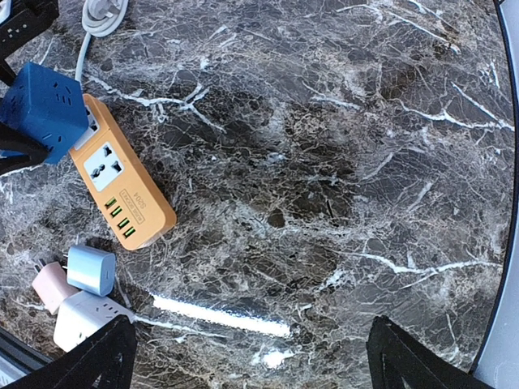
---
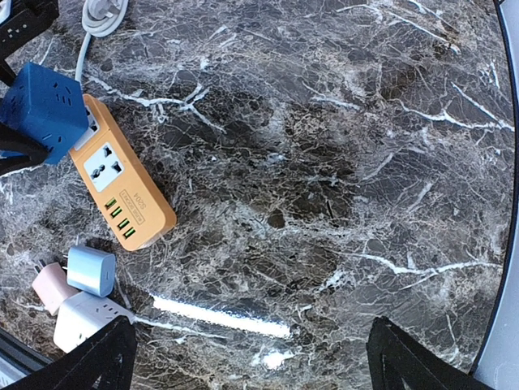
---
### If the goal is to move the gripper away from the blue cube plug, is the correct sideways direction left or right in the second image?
right

